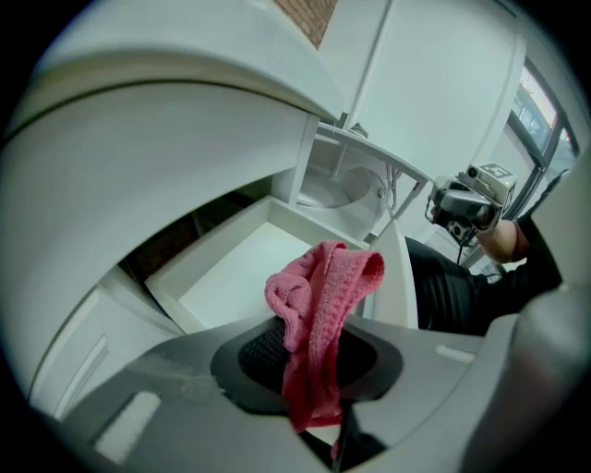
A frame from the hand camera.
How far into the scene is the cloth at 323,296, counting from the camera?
0.082 m
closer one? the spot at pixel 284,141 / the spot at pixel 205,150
the spot at pixel 205,150
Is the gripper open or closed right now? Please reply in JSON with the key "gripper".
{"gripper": "closed"}
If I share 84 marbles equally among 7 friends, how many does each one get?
Each friend gets 12 marbles.
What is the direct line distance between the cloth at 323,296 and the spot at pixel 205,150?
0.130 m
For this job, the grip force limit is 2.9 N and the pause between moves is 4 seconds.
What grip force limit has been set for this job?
2.9 N
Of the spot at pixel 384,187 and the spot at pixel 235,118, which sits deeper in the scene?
the spot at pixel 384,187
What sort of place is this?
Indoors, among white cabinets and drawers
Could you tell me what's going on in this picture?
A pinkish-red cloth hangs from the gripper in front of an open, white drawer, with a person's arm and another device off to the right.
